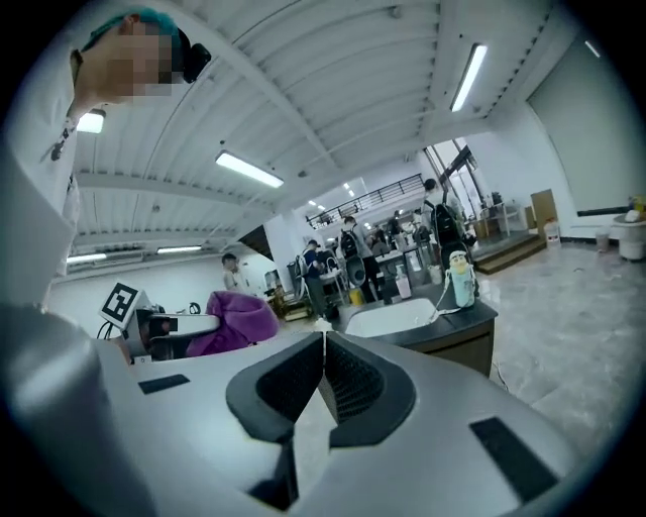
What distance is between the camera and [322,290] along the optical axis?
289.0 cm

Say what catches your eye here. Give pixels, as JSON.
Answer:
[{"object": "white garment", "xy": [35, 233]}]

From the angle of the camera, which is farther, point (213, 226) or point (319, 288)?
point (213, 226)

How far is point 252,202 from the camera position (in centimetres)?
311.4

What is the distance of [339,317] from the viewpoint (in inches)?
36.58

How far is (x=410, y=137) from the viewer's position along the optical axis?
239.3cm

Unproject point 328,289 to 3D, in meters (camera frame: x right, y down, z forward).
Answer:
(0.108, 0.655, 3.247)

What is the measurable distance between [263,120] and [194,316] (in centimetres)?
215.1

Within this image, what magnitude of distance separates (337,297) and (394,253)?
1.45m

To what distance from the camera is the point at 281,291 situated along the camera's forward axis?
13.121ft

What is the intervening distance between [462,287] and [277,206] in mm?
3858

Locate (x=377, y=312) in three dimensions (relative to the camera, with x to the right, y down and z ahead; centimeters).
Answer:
(30.1, 30.2, 81.1)

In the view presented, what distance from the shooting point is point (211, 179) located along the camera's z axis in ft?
6.38

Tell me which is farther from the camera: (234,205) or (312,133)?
(234,205)

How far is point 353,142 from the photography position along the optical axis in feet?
7.54

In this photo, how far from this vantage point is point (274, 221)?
13.040 feet

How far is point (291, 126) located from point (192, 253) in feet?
14.94

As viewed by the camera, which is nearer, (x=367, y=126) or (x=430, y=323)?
(x=430, y=323)
